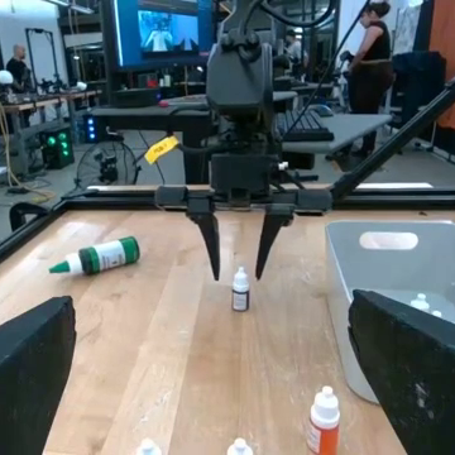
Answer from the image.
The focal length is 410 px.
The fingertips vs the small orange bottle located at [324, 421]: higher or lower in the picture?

In the picture, the fingertips appear higher than the small orange bottle located at [324, 421].

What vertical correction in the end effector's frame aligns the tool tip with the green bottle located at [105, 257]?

Shift 16.1 centimetres down.

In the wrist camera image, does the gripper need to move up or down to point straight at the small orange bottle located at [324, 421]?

The gripper should go down.

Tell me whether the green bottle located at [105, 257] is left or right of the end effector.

Hmm, left.

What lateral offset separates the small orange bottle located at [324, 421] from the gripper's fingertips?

It's 8.7 centimetres to the right.

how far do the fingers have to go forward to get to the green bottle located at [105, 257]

40.0 centimetres in the pointing direction.

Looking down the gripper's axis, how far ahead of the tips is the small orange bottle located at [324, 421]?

About 10.7 centimetres.

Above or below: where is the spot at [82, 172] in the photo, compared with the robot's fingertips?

The spot at [82, 172] appears above the robot's fingertips in the photo.

